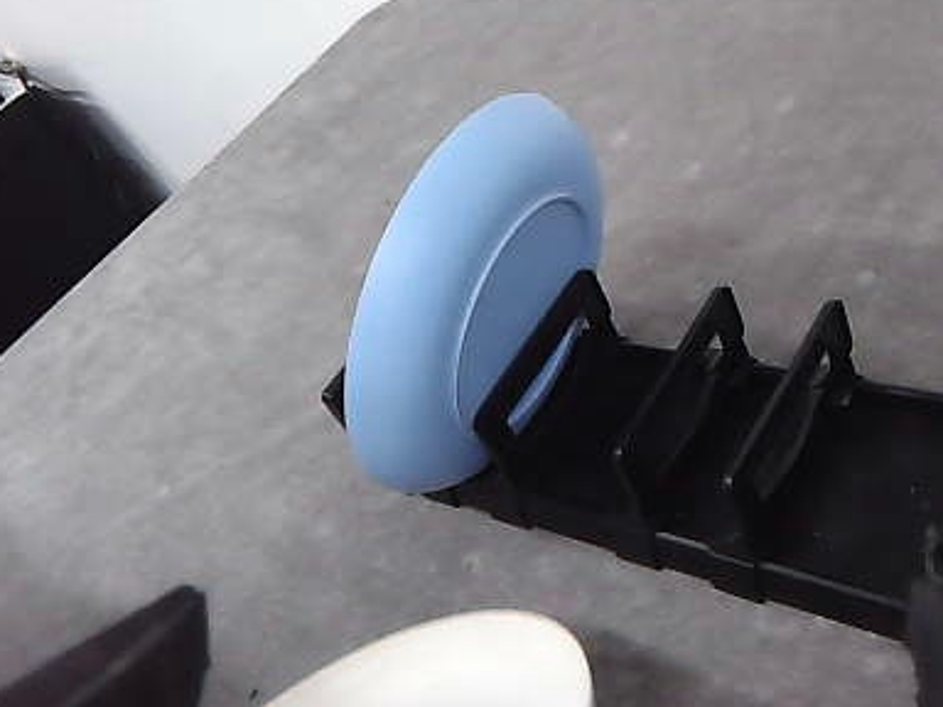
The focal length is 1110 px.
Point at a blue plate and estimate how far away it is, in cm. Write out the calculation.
Pixel: (497, 222)
Edge pixels: (366, 470), (564, 114)
Span in the image = √((564 - 366)² + (470 - 114)²) = 407 px
True span ≈ 18.4 cm
Distance = focal length · true span / span in the image = 1110 · 18.4 / 407 = 50.2 cm
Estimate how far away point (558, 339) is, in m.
0.549
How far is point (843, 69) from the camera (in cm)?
72.1
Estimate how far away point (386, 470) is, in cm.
49.8
